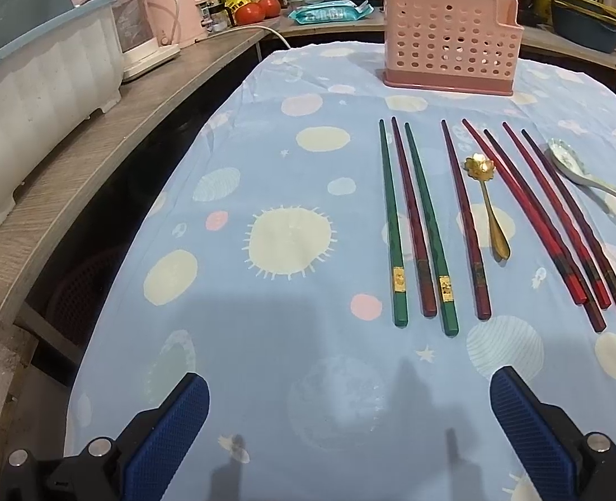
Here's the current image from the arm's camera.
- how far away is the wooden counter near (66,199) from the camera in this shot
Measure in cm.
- 27.2 cm
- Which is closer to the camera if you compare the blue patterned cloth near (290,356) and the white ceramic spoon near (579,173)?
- The blue patterned cloth
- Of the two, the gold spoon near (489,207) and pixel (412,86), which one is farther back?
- Pixel (412,86)
